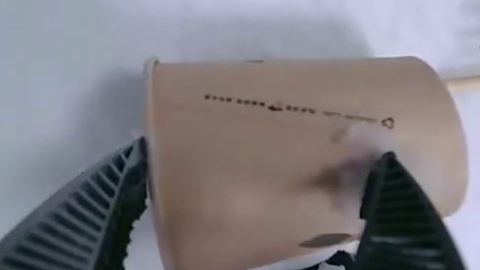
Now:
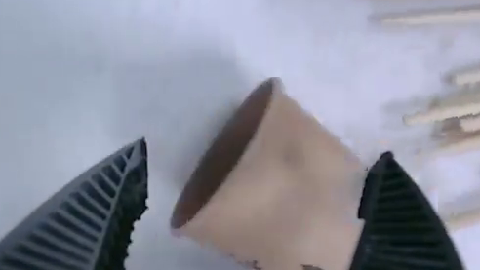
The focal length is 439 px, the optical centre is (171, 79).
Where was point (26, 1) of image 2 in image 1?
out of view
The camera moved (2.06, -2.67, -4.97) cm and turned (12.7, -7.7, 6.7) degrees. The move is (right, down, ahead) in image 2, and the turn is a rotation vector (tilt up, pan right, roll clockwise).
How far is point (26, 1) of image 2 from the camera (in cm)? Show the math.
Same point in image 1: out of view, so can't triangulate
Depth: about 22.5 cm
